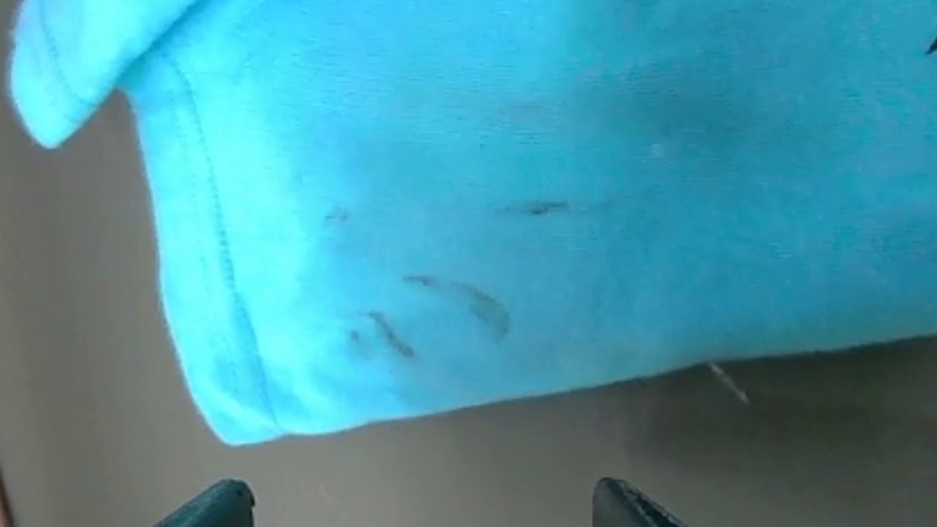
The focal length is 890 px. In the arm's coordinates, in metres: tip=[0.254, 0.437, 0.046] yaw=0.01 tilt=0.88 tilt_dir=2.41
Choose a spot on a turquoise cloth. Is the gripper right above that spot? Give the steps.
Turquoise cloth: pixel (516, 111)
Spot straight below the gripper: (525, 445)
Error right in the image ~ 0.002 m
Error up in the image ~ 0.062 m
Image right, in the arm's axes = (cos(yaw), sin(yaw)) = (cos(0.01), sin(0.01)) = (1.000, 0.010)
Image up, in the arm's axes = (-sin(yaw), cos(yaw)) = (-0.010, 1.000)
Move = error right * image right + error up * image up = 0.002 * (1.000, 0.010) + 0.062 * (-0.010, 1.000) = (0.001, 0.062) m
Goal = tip + move = (0.254, 0.437) + (0.001, 0.062) = (0.255, 0.499) m
Distance to move = sqrt(0.001**2 + 0.062**2) = 0.062 m
Lined up (within 0.02 m)? 0.062 >= 0.02, so no
